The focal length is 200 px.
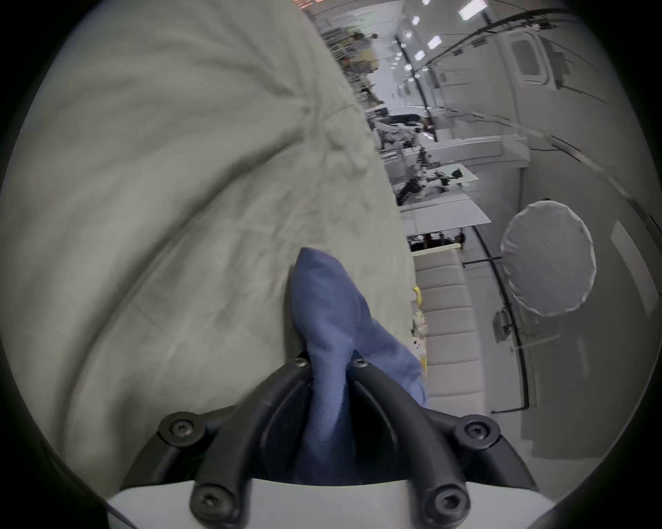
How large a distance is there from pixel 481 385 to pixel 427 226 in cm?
264.4

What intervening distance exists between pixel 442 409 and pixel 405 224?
9.719 feet

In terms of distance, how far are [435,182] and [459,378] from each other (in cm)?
258.0

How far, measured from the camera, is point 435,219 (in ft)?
9.504

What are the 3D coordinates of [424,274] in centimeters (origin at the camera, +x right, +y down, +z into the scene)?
(61.3, 5.9, 120.3)

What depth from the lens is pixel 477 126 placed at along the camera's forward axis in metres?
4.269

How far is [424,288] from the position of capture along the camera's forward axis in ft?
3.712

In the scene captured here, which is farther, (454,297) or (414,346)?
(454,297)

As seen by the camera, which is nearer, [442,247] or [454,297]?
[454,297]

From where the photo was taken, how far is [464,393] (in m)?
0.654

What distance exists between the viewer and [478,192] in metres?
5.345

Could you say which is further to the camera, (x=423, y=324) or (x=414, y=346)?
(x=423, y=324)

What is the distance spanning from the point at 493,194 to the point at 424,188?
17.736 ft

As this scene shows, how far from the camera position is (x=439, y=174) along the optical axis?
2417mm

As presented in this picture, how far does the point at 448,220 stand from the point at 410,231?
66.0cm

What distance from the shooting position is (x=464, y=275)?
107.0 centimetres

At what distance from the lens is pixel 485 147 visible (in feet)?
12.995

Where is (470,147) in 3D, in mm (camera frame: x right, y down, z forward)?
(4099, -3480, 4167)

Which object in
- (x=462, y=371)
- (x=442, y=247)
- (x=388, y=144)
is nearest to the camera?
(x=462, y=371)

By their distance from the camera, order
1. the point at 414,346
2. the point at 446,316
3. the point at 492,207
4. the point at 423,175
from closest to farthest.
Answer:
the point at 414,346 < the point at 446,316 < the point at 423,175 < the point at 492,207

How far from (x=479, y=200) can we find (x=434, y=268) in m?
6.893

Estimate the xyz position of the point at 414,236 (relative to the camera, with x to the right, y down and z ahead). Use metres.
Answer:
(1.298, -0.445, 2.863)

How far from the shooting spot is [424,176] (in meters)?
2.432
